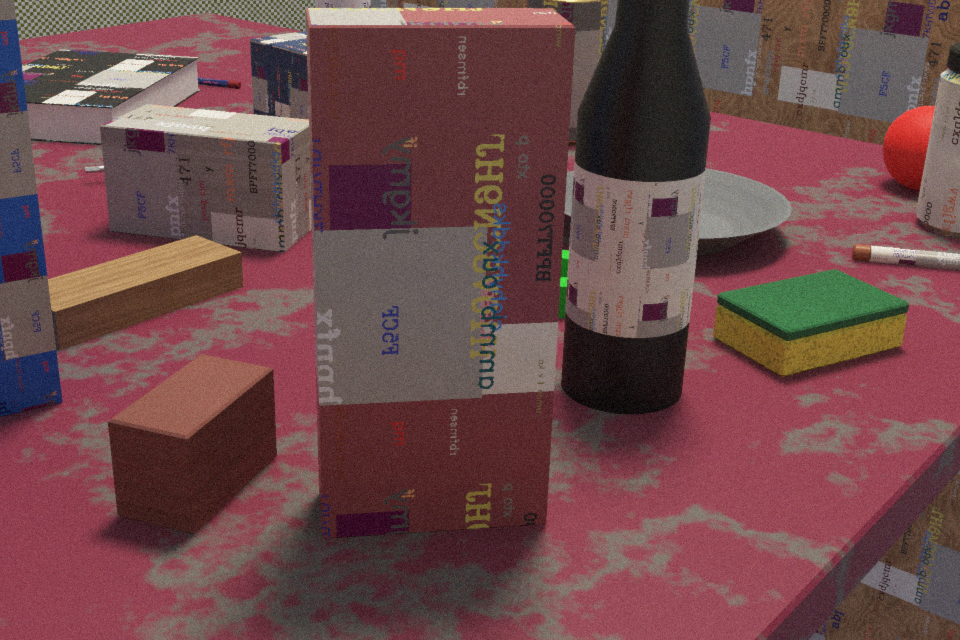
How far away does the sponge located at (809, 321) sit from the point where this was shot? Answer in a sentence.
Answer: Judging by eye, the sponge located at (809, 321) is 62.5 cm from the camera.
depth from camera for the box located at (436, 262)
Answer in a sentence.
Answer: The distance from the camera to the box located at (436, 262) is 44.1 cm.
20 cm: is the block located at (193, 442) farther than that from the camera?
Answer: Yes.
From this vantage point, how far off is the book located at (100, 90)? Answer in a sentence.
Answer: From where the picture was taken, the book located at (100, 90) is about 101.7 cm away.
Give me the depth of the point at (830, 65). Answer in a sentence.
Answer: From where the picture was taken, the point at (830, 65) is about 126.4 cm away.
Quick one: depth of the point at (9, 225)? Answer in a sentence.
Answer: The camera's distance to the point at (9, 225) comes out to 53.4 cm.
Distance of the point at (759, 280) from the lens? Answer in a sentence.
Answer: The distance between the lens and the point at (759, 280) is 74.9 cm.
